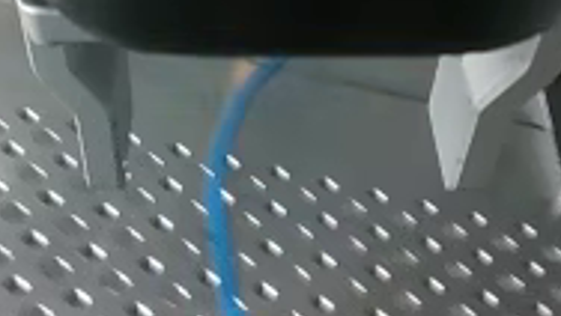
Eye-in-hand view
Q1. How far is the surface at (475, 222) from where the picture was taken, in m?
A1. 0.365 m

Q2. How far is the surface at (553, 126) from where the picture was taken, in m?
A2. 0.412 m

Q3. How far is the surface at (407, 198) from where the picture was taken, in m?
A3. 0.361 m

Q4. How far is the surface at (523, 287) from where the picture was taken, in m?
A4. 0.341 m

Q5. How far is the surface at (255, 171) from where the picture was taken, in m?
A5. 0.351 m

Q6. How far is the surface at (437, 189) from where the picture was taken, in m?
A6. 0.369 m

